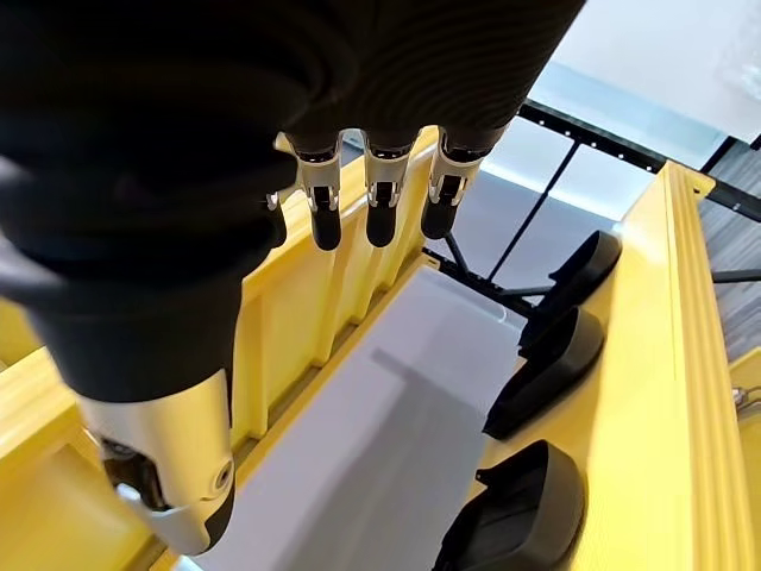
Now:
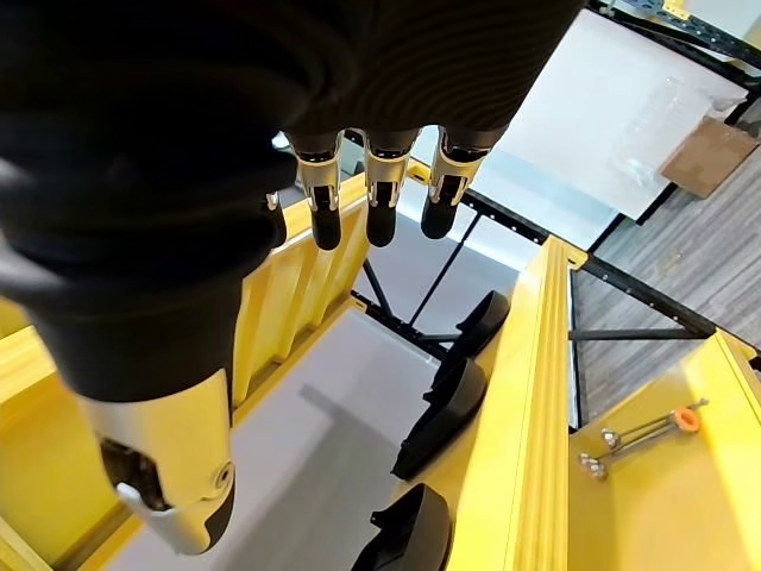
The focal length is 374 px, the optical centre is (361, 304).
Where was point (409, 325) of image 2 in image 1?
[488, 280]
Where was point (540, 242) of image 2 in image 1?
[654, 169]
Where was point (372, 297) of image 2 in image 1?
[446, 253]
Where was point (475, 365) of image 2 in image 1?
[588, 315]
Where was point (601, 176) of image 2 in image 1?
[707, 94]
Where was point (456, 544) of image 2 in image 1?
[592, 498]
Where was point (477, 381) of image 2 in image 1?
[593, 331]
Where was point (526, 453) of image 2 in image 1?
[686, 404]
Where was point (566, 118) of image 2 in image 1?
[662, 29]
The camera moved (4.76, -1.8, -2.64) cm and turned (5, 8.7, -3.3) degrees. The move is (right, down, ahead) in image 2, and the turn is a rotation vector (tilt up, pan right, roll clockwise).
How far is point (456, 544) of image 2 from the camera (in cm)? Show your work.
Match in image 1: (592, 498)
Lens distortion: small
With the camera's turn undone = (592, 498) rotated by (-5, -8.7, 3.3) degrees = (517, 536)
Disparity in x = 517 - 456 = 61 px
Pixels from centre = 517 - 361 = 156 px
Depth = (focal length * move right - pixels from centre * move ahead) / disparity = (374 * 4.76 - 156 * (-2.64)) / 61 = (1780.24 - (-411.84)) / 61 = 2192.08 / 61 = 35.9 cm
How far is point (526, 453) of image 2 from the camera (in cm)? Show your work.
Match in image 1: (686, 404)
Lens distortion: small
With the camera's turn undone = (686, 404) rotated by (-5, -8.7, 3.3) degrees = (598, 443)
Disparity in x = 598 - 526 = 72 px
Pixels from centre = 598 - 361 = 237 px
Depth = (focal length * move right - pixels from centre * move ahead) / disparity = (374 * 4.76 - 237 * (-2.64)) / 72 = (1780.24 - (-625.68)) / 72 = 2405.92 / 72 = 33.4 cm
